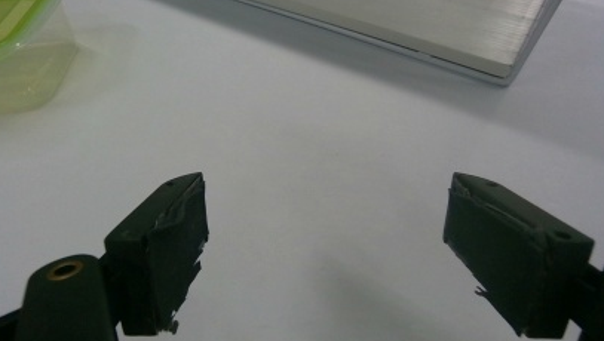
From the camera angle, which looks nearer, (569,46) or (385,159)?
(385,159)

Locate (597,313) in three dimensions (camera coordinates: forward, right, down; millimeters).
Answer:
(60, 55, 27)

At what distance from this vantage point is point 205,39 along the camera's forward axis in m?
0.27

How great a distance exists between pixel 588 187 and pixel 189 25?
305mm

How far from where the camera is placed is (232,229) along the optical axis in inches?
6.33

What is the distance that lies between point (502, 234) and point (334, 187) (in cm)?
10.5

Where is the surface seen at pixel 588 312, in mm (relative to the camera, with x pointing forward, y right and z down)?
(62, 54, 27)

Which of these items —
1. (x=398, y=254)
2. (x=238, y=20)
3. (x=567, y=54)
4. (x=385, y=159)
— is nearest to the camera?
(x=398, y=254)

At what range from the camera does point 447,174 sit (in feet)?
0.58

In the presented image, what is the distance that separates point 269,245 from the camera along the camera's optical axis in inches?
6.11

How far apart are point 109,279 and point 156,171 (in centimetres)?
13.1

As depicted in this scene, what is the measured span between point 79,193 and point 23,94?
117mm

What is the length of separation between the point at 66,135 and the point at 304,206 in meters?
0.16

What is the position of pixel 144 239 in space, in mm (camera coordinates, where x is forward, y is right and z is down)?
(63, -31, 14)

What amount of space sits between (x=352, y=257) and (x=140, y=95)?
0.601 feet

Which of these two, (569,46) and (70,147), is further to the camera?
(569,46)

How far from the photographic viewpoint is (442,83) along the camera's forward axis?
8.75 inches

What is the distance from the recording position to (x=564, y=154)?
7.14 inches

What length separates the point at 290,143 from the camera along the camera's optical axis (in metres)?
0.19

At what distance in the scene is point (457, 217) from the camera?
8.8 cm

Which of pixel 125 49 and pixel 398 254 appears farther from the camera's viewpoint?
pixel 125 49

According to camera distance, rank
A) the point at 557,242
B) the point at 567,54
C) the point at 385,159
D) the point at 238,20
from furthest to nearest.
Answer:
the point at 238,20 → the point at 567,54 → the point at 385,159 → the point at 557,242

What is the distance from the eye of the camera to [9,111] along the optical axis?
0.22 meters
